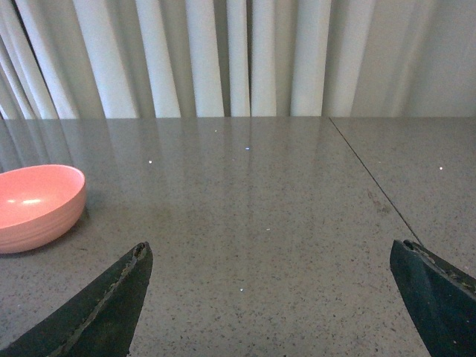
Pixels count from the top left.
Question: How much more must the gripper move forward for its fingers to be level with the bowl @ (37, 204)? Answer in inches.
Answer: Approx. 9.1 in

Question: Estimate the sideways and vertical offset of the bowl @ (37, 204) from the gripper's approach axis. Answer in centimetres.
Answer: 26.4 cm left and 14.2 cm down

